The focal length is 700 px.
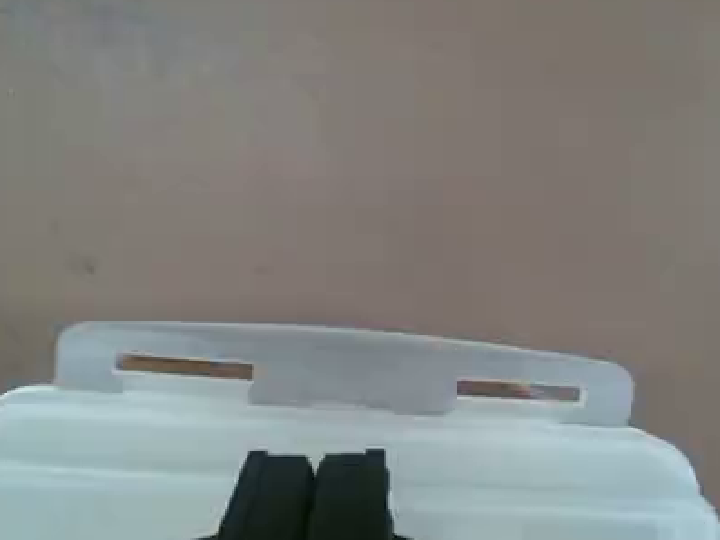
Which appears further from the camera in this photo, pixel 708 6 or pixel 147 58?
pixel 708 6

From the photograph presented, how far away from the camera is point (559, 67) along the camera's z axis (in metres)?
0.316

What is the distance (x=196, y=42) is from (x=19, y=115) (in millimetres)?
80

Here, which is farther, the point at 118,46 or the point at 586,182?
the point at 586,182

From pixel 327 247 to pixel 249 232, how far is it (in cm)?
3.4

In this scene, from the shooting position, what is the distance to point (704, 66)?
1.061 feet

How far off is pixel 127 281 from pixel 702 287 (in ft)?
0.867

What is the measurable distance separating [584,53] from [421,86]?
0.252 feet

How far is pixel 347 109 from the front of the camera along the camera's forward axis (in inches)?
12.06

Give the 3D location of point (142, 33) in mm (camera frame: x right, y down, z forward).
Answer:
(-92, -100, 294)

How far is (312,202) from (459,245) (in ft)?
0.225

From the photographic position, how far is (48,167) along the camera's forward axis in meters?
0.294

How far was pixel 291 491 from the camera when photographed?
128 millimetres

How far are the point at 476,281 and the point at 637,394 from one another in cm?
9.6

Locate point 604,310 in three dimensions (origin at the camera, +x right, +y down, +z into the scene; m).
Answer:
(0.114, 0.019, 0.327)

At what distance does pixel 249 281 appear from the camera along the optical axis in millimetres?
307

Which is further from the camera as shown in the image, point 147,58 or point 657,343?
point 657,343

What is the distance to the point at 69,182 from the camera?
29.5 cm

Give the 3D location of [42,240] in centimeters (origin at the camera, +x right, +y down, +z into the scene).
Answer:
(-13.4, -1.3, 29.6)

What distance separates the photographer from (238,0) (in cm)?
29.8

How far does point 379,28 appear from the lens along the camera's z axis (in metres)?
0.305
